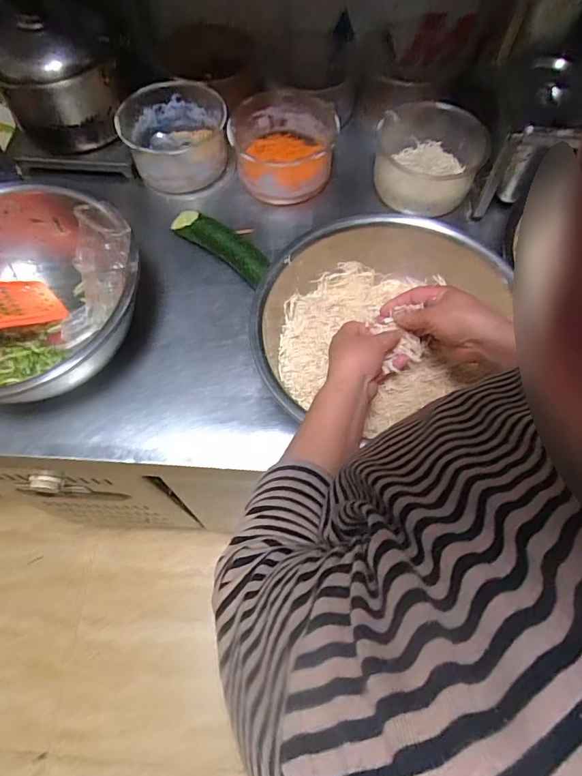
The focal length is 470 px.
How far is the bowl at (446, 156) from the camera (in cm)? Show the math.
Edges: (375, 151), (490, 151)
Actual span ~ 19.0 cm
Apparent span = 490 - 375 = 115 px
Distance = focal length * actual span / apparent span = 470 * 19.0 / 115 = 77.7 cm
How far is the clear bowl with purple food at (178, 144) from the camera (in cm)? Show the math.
Edges: (177, 79), (176, 195)
Actual span ~ 19.9 cm
Apparent span = sqrt((177 - 176)**2 + (195 - 79)**2) = 116 px
Distance = focal length * actual span / apparent span = 470 * 19.9 / 116 = 80.6 cm
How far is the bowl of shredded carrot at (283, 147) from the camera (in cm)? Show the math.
Edges: (282, 89), (282, 206)
Actual span ~ 19.7 cm
Apparent span = 206 - 89 = 117 px
Distance = focal length * actual span / apparent span = 470 * 19.7 / 117 = 79.1 cm
